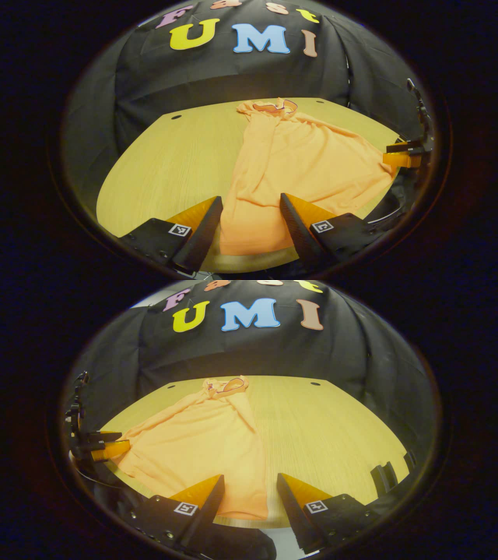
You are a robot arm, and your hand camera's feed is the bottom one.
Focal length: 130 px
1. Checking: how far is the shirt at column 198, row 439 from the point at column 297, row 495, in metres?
That's roughly 0.211 metres.
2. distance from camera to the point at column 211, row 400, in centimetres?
The point at column 211, row 400 sits about 38.6 centimetres away.
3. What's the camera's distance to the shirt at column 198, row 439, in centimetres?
23.6 centimetres, roughly.
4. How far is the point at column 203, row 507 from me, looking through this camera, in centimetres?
That's 7.3 centimetres.
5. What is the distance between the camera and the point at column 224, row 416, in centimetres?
Close to 30.2 centimetres.
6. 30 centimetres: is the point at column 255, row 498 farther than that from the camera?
No
